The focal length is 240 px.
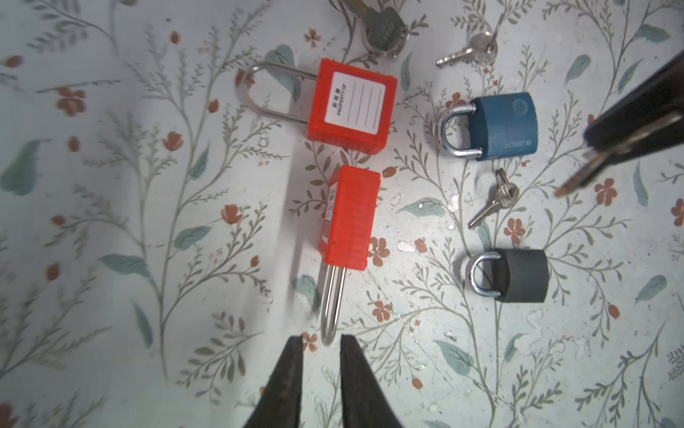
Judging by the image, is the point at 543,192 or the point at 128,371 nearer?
the point at 128,371

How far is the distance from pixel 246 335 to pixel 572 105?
0.26m

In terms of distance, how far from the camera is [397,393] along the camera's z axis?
154mm

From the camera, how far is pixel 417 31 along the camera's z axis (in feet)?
0.52

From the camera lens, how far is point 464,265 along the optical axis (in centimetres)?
15.8

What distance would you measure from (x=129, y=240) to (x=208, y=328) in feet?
0.22

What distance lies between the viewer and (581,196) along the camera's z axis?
6.52 inches

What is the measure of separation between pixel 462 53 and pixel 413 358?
0.623 feet

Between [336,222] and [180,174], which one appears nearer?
[336,222]

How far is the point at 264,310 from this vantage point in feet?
0.48

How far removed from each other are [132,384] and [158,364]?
0.059 ft

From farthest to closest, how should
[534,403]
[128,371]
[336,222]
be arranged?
[534,403] → [128,371] → [336,222]

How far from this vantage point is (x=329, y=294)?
5.67 inches

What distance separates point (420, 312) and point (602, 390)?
0.14 metres

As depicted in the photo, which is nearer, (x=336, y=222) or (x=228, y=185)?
(x=336, y=222)

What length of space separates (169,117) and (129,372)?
0.14 metres

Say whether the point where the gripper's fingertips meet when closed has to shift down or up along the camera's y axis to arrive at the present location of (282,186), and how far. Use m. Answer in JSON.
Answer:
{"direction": "up", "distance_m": 0.065}

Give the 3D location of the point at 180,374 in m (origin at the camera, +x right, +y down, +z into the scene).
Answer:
(-0.084, 0.091, 0.143)

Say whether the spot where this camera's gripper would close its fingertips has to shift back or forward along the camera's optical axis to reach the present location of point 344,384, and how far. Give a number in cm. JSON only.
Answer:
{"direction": "back", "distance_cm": 1.7}

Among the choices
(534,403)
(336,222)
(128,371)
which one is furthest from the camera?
(534,403)

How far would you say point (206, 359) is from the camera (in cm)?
14.5

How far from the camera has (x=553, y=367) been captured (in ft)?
0.53

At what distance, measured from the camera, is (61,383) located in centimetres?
13.8

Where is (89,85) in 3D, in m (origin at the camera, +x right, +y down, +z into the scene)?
(-0.137, -0.070, 0.141)

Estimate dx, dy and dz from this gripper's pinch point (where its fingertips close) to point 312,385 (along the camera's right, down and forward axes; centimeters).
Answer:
(-0.5, 5.0, 5.5)

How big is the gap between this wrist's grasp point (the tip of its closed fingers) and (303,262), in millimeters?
60

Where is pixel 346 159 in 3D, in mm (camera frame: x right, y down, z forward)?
(15, -31, 153)
